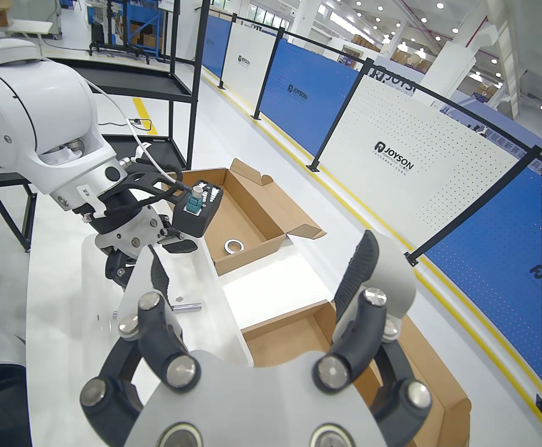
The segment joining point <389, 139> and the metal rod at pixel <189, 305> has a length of 189 centimeters.
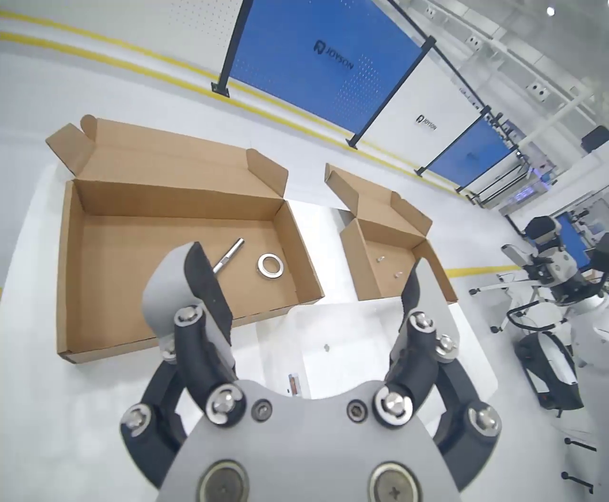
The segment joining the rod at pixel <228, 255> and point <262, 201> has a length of 13 centimeters.
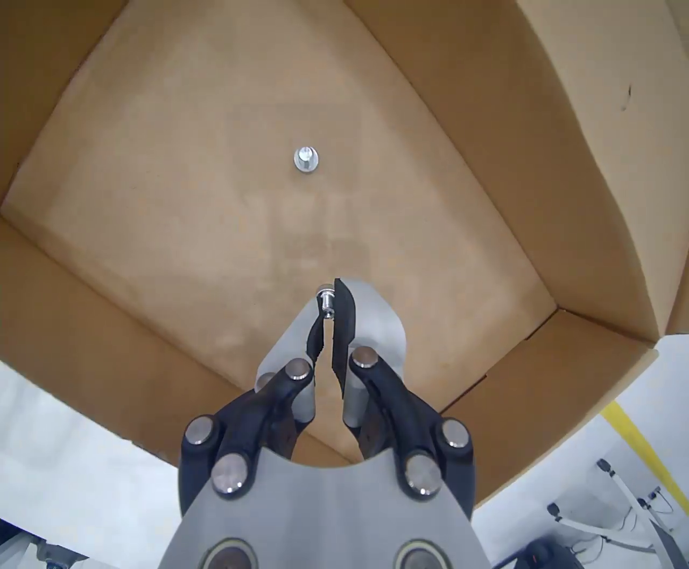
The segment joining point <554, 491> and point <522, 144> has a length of 212 centimeters.
